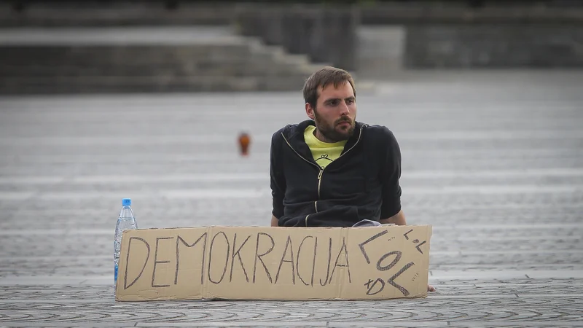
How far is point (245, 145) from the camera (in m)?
25.84
